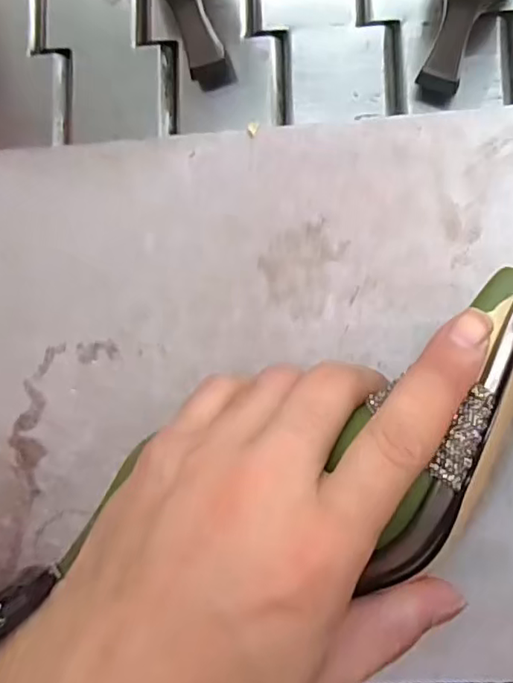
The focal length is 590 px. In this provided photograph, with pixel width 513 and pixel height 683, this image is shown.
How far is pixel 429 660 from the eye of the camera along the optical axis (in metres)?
0.27

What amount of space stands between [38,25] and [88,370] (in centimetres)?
21.6

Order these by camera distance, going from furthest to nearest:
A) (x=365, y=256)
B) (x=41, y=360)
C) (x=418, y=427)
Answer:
(x=41, y=360), (x=365, y=256), (x=418, y=427)

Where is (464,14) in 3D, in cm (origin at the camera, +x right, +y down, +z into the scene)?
(10.2, -16.0, 26.2)

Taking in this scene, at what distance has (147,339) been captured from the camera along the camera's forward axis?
0.28 m

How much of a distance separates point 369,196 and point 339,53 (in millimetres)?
108

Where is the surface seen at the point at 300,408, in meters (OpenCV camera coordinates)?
(0.016, 0.022, 0.201)

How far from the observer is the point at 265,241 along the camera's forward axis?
27.2 cm

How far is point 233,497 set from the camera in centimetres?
18.5

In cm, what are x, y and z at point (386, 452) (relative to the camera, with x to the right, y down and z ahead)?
(3.8, 3.2, 17.0)

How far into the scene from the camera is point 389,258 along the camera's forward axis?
261mm

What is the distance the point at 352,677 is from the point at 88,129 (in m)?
0.30

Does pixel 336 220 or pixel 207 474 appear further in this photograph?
pixel 336 220

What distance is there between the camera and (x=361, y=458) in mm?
174

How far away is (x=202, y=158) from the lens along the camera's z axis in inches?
10.88

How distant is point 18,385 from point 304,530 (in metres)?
0.18

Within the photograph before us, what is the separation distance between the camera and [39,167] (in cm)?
29.1

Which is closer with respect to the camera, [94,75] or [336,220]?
[336,220]

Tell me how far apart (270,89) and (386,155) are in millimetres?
101

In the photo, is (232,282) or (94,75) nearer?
(232,282)

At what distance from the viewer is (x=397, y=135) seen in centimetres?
25.8

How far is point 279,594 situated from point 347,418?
2.23 inches

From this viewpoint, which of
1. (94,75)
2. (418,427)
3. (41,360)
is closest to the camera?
(418,427)
